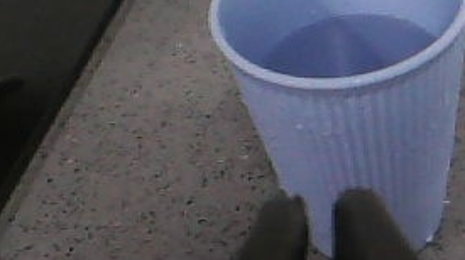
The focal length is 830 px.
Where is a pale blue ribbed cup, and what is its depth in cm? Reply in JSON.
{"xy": [339, 24], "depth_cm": 30.6}
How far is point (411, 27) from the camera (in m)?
0.297
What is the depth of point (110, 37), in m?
0.435
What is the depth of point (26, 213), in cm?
34.9
